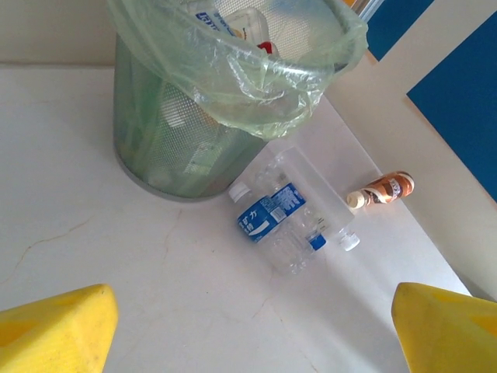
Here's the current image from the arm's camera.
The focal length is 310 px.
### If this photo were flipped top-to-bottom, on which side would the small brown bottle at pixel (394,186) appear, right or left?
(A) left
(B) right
B

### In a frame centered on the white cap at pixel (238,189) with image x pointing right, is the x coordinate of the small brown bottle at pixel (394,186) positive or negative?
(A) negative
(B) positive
B

